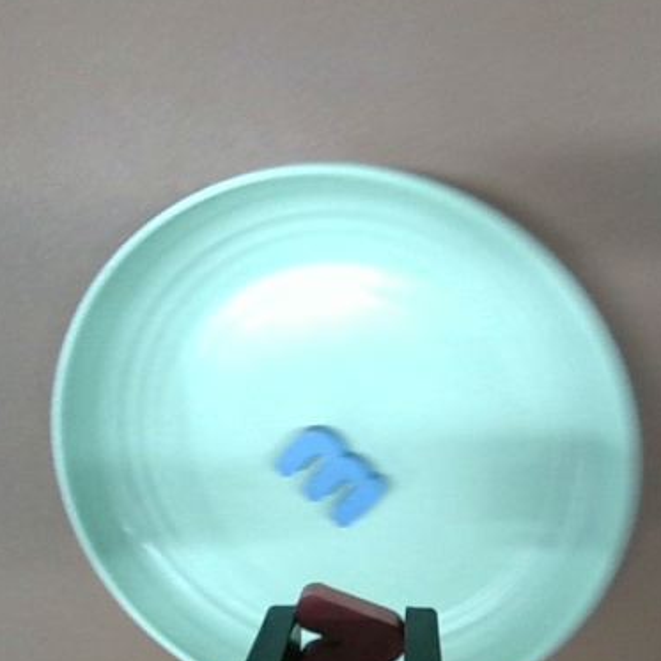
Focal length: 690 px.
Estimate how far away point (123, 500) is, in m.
0.258
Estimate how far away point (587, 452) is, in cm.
22.8
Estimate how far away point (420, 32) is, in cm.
21.4
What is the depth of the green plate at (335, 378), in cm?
23.2
